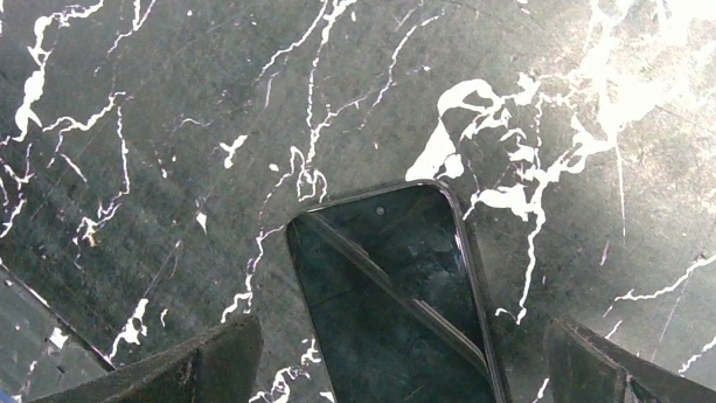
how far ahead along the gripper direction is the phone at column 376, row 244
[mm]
Approximately 48 millimetres
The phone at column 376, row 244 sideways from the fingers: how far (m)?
0.01 metres to the left
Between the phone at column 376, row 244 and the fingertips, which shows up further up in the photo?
The phone at column 376, row 244
